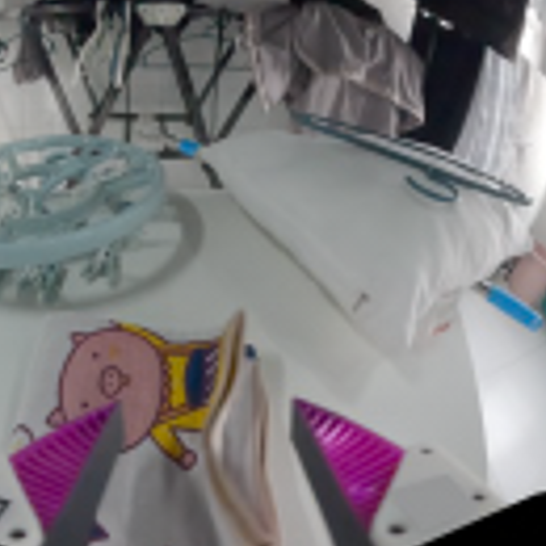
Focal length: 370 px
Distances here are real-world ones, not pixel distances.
From point <283, 2> to point <300, 207> it is 140.8 centimetres.
From point <388, 237> to point <329, 300> it is 11.3 centimetres.
From point <170, 312> to point <149, 464> it is 15.3 centimetres.
Between point <283, 2> and point <388, 237>, the one more in the foreground is point <388, 237>.
